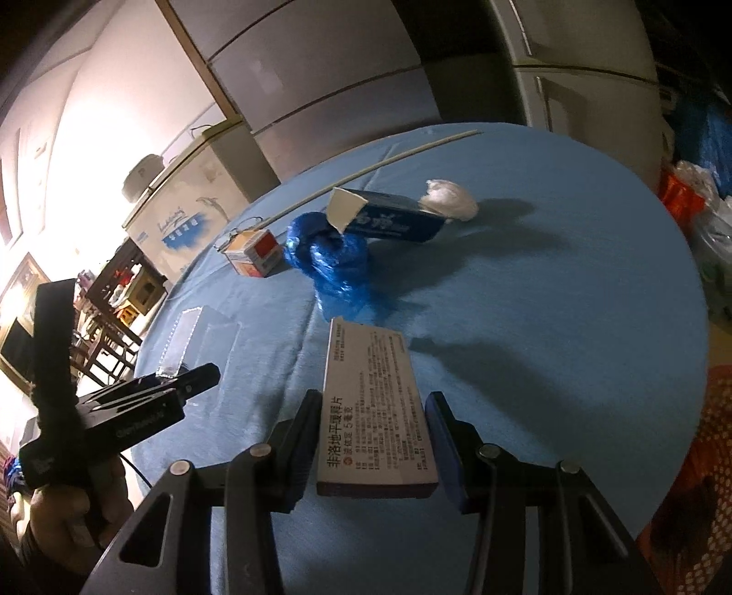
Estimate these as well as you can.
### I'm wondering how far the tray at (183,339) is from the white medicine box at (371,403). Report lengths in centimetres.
approximately 17.2 centimetres

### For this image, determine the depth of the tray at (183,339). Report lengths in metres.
approximately 0.192 metres

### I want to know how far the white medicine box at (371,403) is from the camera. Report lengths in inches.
approximately 4.5 inches

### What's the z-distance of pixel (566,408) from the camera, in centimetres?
approximately 12.4 centimetres

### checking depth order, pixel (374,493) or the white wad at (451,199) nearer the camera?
pixel (374,493)

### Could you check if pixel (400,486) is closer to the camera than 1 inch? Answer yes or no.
no

